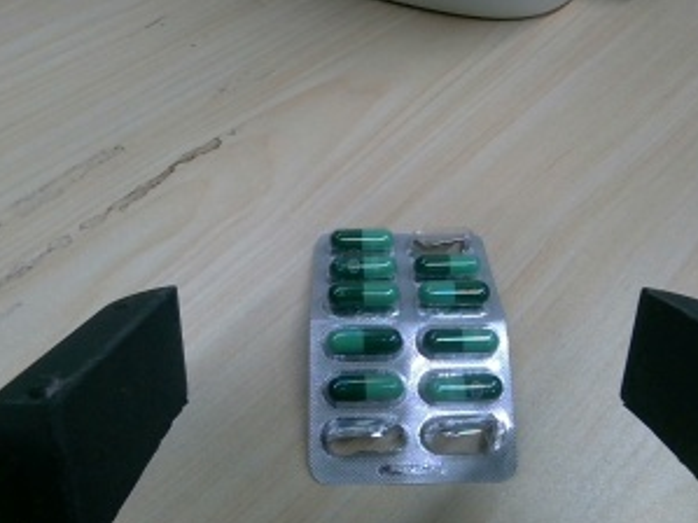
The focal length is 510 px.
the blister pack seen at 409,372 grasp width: 58 mm
